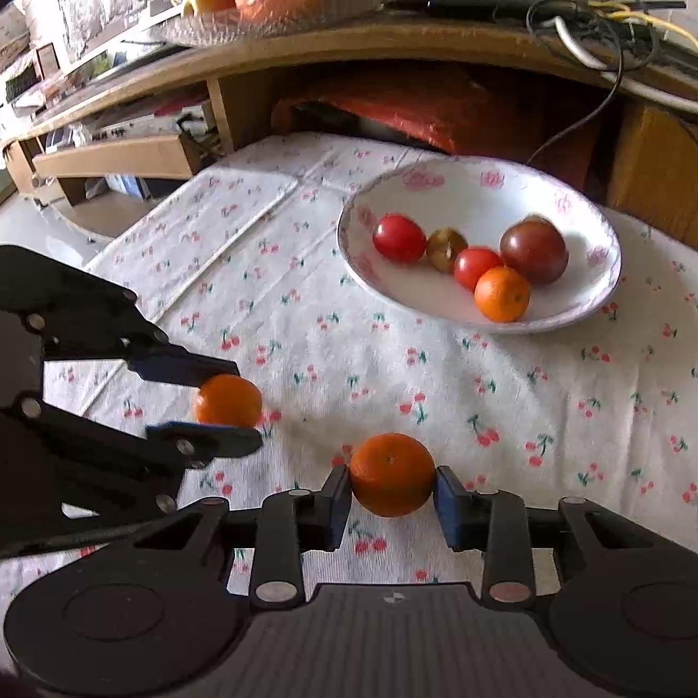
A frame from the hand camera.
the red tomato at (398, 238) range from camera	0.23m.
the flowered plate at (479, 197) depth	0.28m.
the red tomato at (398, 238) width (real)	0.03m.
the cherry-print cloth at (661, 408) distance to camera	0.19m.
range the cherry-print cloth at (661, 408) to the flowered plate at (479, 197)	0.20m.
